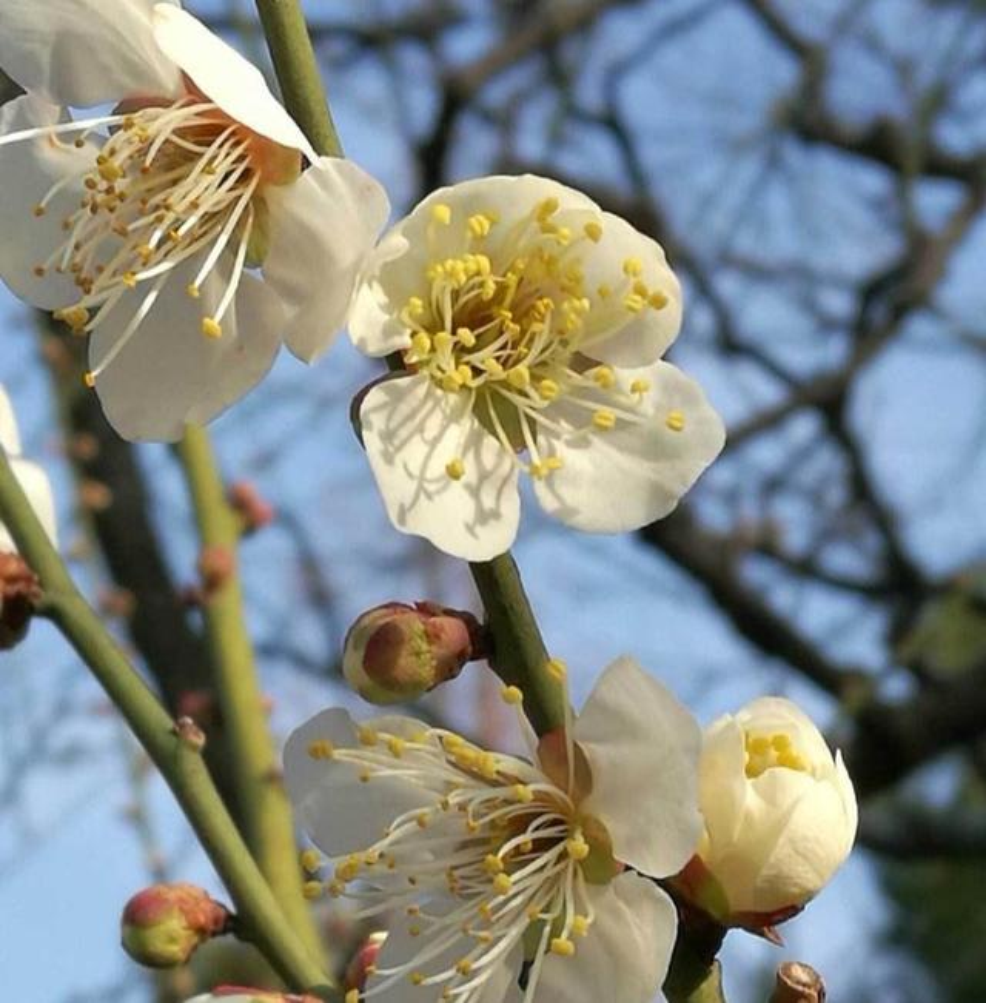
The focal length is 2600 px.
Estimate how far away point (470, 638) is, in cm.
15.6
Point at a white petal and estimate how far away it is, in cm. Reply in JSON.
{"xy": [641, 768], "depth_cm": 15.9}
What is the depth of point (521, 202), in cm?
16.9
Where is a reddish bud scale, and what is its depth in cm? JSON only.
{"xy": [407, 649], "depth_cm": 15.7}
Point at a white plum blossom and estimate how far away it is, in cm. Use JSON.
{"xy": [526, 367], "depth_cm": 16.7}
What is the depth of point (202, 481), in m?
0.238
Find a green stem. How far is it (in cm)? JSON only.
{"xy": [244, 694], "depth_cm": 22.4}
